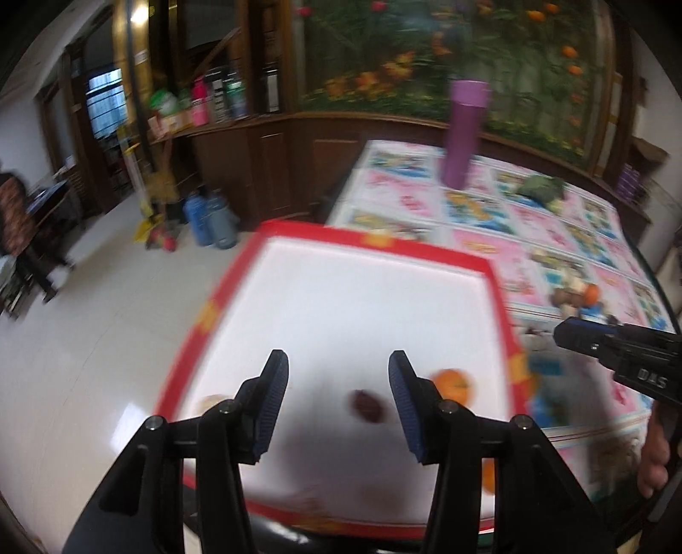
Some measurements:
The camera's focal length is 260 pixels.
the spot at (299, 289) depth	251 mm.
estimated 3D distance, the spot at (299, 289) to the spot at (394, 115)	1278 mm.
nearer the camera, the spot at (456, 93) or the spot at (505, 351)	The spot at (505, 351).
Distance (the spot at (238, 289), the spot at (166, 247))	1771 mm.
the spot at (456, 93) distance from the spot at (505, 351)	421 mm.
the spot at (166, 247) camera range	1569 mm.
